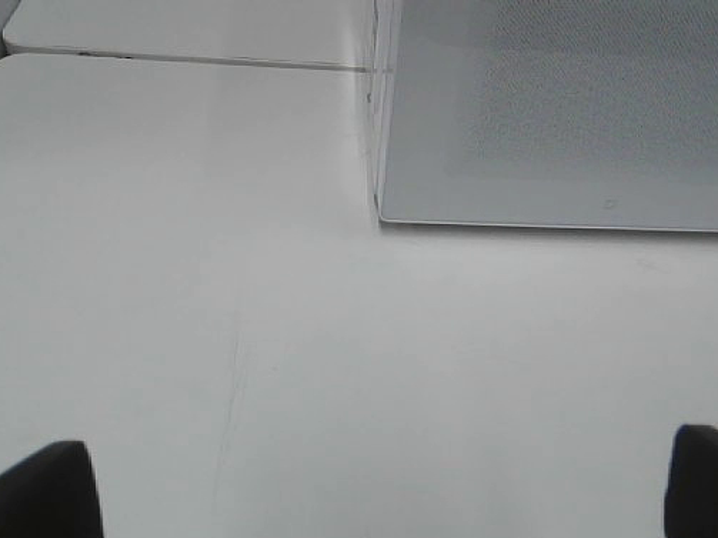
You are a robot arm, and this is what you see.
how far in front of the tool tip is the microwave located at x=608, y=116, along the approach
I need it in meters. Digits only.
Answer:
0.391
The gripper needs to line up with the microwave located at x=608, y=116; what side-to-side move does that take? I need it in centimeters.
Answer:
right: 15.3
